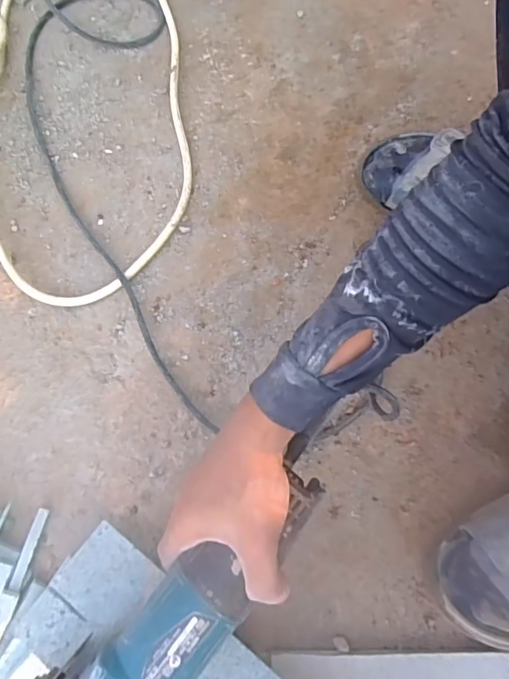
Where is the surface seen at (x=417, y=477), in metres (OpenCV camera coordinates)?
(0.152, 0.126, 0.492)

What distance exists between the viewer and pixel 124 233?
524 millimetres

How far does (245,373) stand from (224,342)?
0.04 m

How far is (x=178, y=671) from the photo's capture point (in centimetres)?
33.7

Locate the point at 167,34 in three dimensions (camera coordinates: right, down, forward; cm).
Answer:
(-10.3, -36.2, 56.0)

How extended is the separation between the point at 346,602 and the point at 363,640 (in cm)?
3.2

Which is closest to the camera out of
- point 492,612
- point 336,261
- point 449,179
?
point 449,179

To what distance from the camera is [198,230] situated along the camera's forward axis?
1.715 ft

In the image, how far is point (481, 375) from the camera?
1.679 feet

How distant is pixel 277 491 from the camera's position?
328 millimetres

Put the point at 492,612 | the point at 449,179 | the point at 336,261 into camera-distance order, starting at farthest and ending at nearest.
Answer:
the point at 336,261
the point at 492,612
the point at 449,179

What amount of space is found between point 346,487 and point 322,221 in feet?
0.88

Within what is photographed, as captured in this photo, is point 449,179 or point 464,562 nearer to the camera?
point 449,179

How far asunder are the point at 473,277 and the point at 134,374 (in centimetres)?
32.3

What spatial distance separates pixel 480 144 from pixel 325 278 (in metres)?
0.26

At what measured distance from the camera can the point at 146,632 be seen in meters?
0.34

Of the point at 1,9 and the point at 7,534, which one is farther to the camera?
the point at 1,9

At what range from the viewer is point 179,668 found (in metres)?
0.34

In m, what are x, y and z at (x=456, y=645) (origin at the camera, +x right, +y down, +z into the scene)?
(0.174, 0.262, 0.472)

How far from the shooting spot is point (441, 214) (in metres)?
0.29

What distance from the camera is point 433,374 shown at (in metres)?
0.51

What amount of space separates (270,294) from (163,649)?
1.023 ft

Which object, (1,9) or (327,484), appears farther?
(1,9)
